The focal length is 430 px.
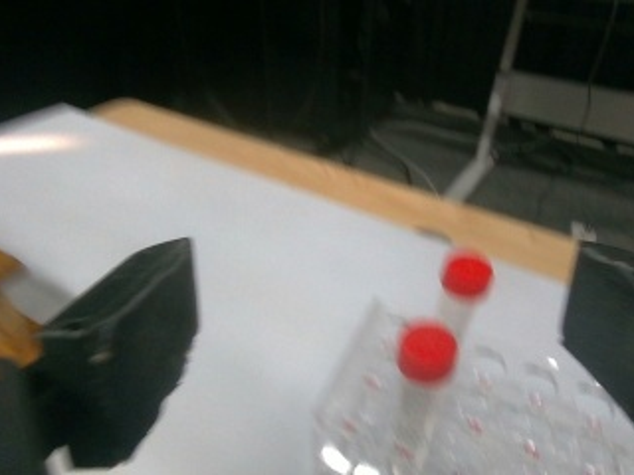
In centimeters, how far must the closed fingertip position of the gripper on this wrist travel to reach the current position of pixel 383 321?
13.1

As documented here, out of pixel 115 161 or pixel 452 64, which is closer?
pixel 115 161

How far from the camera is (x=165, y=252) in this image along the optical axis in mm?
83

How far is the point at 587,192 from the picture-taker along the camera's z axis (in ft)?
5.214

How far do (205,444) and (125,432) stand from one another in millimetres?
210

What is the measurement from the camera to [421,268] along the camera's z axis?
36.7 centimetres

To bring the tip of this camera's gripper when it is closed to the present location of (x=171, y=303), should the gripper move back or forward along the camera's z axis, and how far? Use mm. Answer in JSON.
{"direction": "back", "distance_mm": 35}

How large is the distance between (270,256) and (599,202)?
5.211 ft

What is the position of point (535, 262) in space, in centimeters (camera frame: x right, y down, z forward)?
(20.9, 2.4, 40.1)

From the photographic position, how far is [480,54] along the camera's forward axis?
1939 mm

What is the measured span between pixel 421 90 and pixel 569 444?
7.197 feet

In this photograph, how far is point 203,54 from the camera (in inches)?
60.63

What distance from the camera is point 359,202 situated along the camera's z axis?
0.480 metres

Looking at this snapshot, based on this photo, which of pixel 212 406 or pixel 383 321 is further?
pixel 212 406

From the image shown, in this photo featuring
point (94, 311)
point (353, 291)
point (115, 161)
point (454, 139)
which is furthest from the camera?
point (454, 139)

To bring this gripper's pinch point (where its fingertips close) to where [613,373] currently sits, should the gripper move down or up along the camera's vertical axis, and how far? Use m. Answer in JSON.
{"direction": "down", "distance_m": 0.017}

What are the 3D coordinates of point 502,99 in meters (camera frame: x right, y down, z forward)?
(0.674, -0.502, 1.533)

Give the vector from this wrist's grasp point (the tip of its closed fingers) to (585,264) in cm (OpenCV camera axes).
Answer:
(3.5, -0.1, -3.6)

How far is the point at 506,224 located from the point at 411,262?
14.4 cm

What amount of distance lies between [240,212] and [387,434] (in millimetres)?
289

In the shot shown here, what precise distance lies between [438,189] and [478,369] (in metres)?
1.476

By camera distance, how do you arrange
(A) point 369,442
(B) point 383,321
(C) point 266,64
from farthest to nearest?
(C) point 266,64
(B) point 383,321
(A) point 369,442

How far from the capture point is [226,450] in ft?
0.817

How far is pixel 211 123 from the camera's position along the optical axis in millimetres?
1667

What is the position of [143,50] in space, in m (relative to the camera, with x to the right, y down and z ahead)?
(-0.597, -0.647, 1.505)

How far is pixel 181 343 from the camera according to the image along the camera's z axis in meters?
0.083

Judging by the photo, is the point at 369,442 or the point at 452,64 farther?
the point at 452,64
